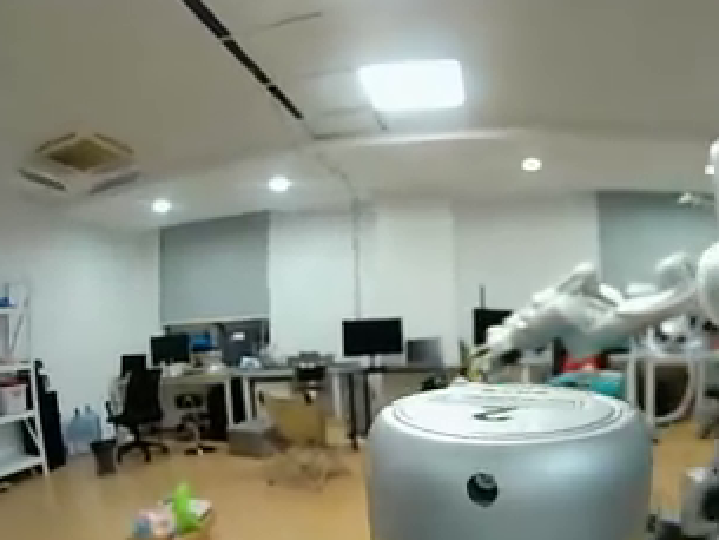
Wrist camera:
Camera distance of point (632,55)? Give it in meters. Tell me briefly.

The depth is 2.44 metres.

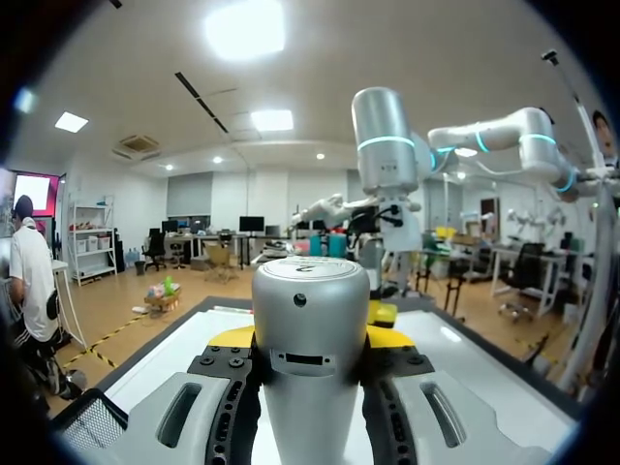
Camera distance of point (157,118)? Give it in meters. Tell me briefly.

The depth is 1.96 metres.

